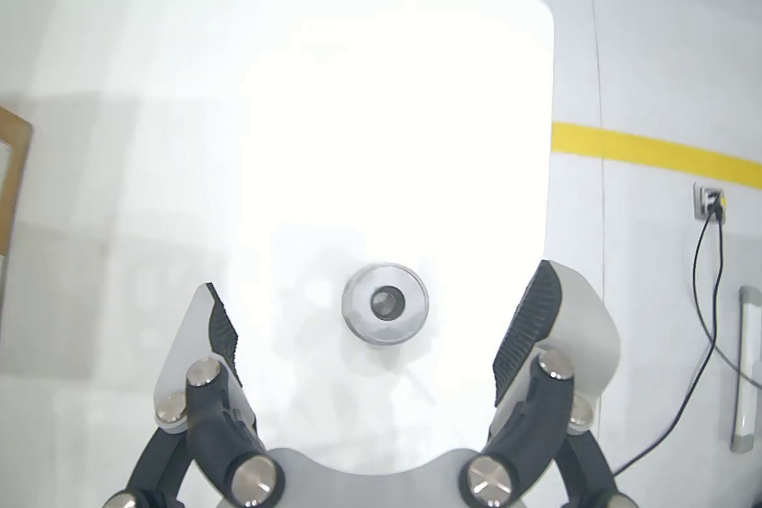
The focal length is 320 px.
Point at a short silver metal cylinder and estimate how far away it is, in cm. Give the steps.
Pixel: (386, 298)
Opposite edges: (385, 263), (385, 345)
Size in pixels = 345 - 263 = 82 px
Physical size ≈ 4.5 cm
Distance from the camera = focal length * physical size / size in pixels = 320 * 4.5 / 82 = 17.6 cm
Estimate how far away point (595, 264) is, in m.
0.803
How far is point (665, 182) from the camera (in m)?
0.859
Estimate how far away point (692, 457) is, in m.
0.745
